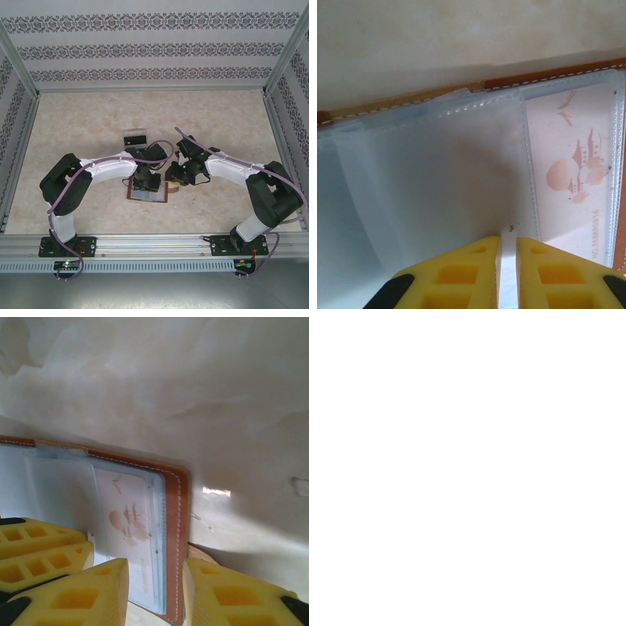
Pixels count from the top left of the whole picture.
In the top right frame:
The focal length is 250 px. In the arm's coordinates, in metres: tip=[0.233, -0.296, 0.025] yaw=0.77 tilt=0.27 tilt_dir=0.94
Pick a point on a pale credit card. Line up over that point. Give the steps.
Pale credit card: pixel (575, 174)
Spot straight below the gripper: (506, 242)
Gap right in the picture ≈ 0.026 m
Gap up in the picture ≈ 0.026 m
Picture right, in the arm's axes = (cos(yaw), sin(yaw)) = (cos(0.77), sin(0.77)) = (0.718, 0.696)
Picture up, in the arm's axes = (-sin(yaw), cos(yaw)) = (-0.696, 0.718)
Move = gap right · picture right + gap up · picture up = 0.026 · (0.718, 0.696) + 0.026 · (-0.696, 0.718) = (0.001, 0.037) m
Target = tip + move = (0.233, -0.296) + (0.001, 0.037) = (0.234, -0.259) m
Length of the move = √(0.001² + 0.037²) = 0.037 m
Already lined up (within 0.02 m)? 0.037 ≥ 0.02, so no
